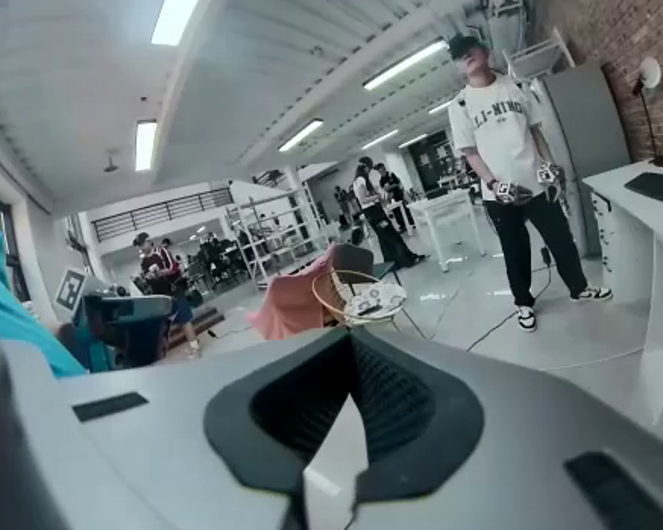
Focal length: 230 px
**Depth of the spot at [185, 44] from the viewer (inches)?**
Roughly 43.0 inches

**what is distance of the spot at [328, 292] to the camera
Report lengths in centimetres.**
Roughly 161.9 centimetres

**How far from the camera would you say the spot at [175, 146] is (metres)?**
Roughly 2.945 metres

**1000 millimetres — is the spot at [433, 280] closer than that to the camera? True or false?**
False

